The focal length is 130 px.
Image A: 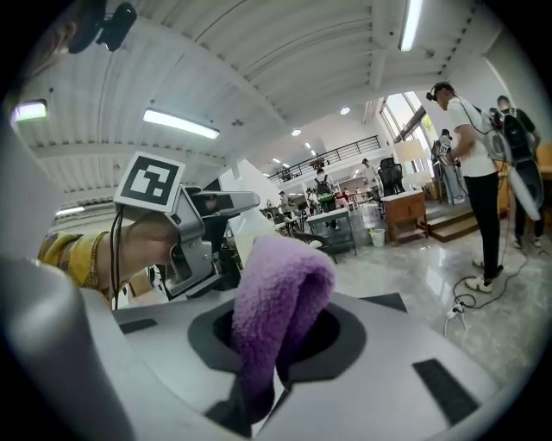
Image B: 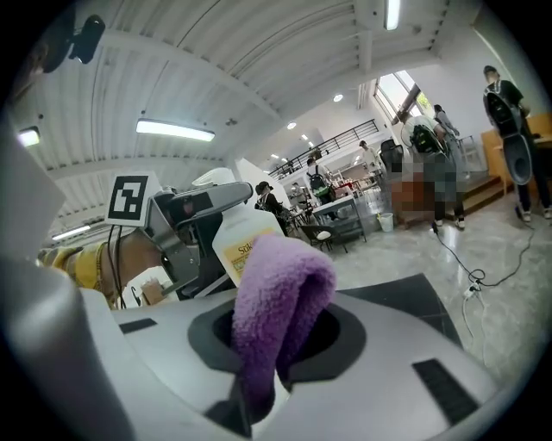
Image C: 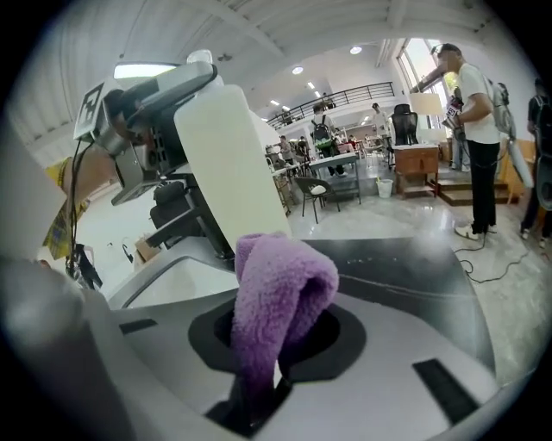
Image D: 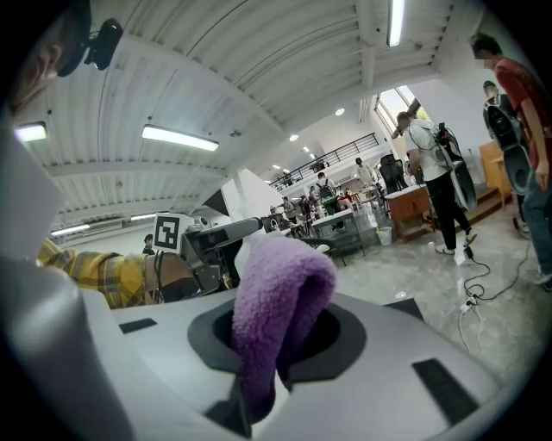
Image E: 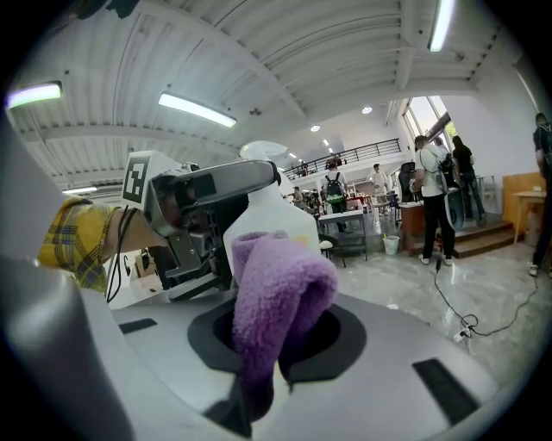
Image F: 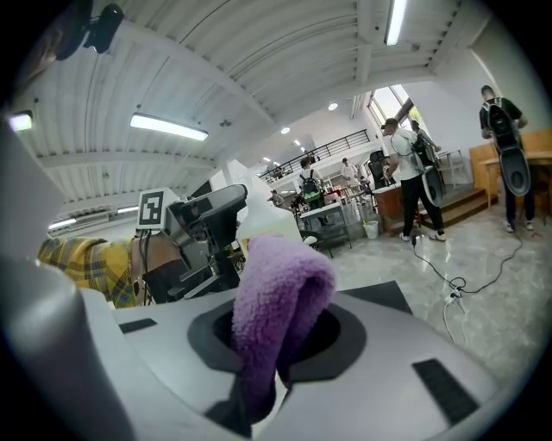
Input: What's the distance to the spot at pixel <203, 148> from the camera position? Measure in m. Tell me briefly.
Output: About 2.50m from the camera.
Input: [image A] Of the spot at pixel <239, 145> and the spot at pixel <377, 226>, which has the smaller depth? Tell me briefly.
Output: The spot at pixel <377, 226> sits closer.
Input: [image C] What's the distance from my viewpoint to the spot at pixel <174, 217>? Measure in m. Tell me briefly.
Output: 1.03m.
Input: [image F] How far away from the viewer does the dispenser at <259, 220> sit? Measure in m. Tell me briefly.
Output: Somewhere near 0.20m.
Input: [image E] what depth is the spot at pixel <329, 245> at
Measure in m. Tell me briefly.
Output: Roughly 1.69m.
